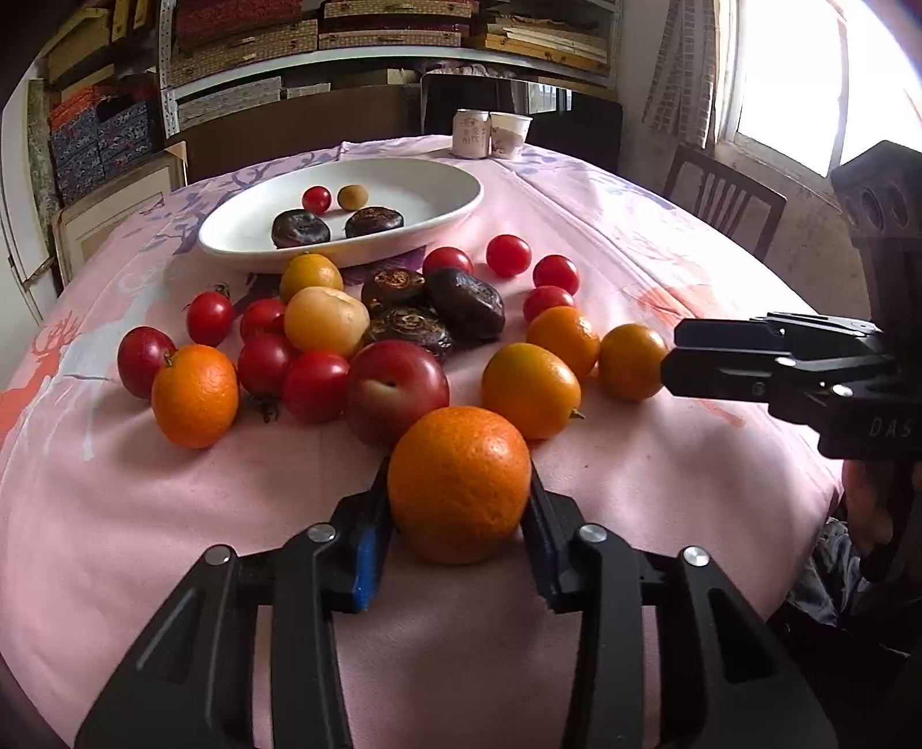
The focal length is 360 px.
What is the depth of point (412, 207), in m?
0.31
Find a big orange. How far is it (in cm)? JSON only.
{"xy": [459, 474], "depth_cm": 8.8}
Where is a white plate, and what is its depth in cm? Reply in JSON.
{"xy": [433, 196], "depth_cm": 32.1}
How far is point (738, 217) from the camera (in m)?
0.65
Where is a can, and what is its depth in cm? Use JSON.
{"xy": [472, 123], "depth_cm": 48.0}
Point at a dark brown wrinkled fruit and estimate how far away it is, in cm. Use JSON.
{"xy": [295, 227], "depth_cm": 20.9}
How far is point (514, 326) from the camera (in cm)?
19.6
